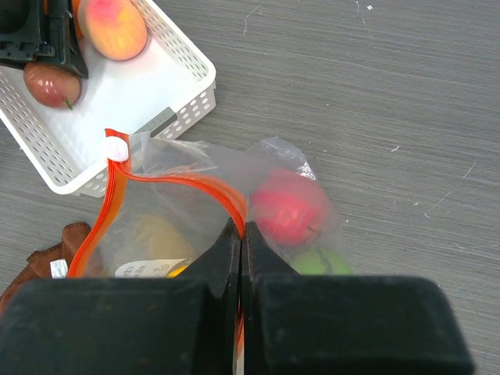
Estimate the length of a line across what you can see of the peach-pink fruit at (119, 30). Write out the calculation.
True size ≈ 7.8 cm
Edge pixels: (81, 30), (146, 30)
Size in the image = 146 − 81 = 65 px
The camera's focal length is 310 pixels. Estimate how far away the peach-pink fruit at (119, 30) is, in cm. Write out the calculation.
Distance = focal length × true size ÷ size in the image = 310 × 7.8 ÷ 65 = 37.2 cm
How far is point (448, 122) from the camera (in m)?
0.39
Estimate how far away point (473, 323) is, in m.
0.34
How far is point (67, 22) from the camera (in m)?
0.33
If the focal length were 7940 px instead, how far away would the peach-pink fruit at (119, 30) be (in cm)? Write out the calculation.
Distance = focal length × true size ÷ size in the image = 7940 × 7.8 ÷ 65 = 952.8 cm
